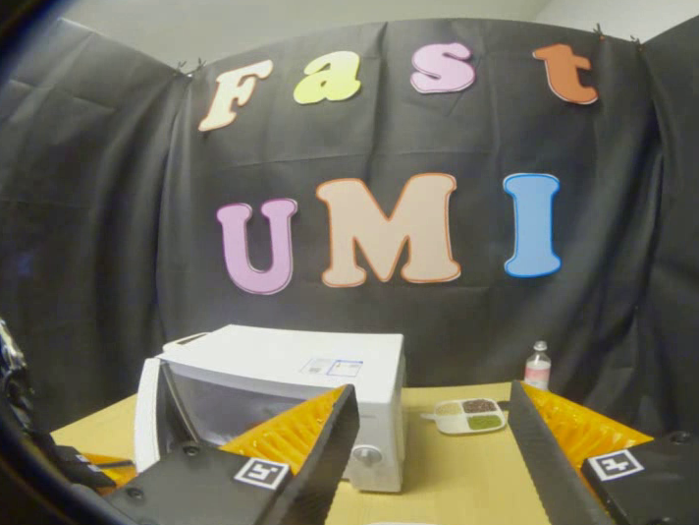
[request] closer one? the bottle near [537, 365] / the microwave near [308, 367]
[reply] the microwave
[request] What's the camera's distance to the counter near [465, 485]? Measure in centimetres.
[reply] 39.7 centimetres
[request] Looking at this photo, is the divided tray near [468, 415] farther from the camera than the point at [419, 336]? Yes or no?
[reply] no
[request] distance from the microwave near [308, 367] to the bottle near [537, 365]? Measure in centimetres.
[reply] 52.3 centimetres
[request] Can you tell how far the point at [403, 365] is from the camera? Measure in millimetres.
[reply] 561 millimetres
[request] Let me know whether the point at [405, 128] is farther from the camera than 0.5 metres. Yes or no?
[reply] yes
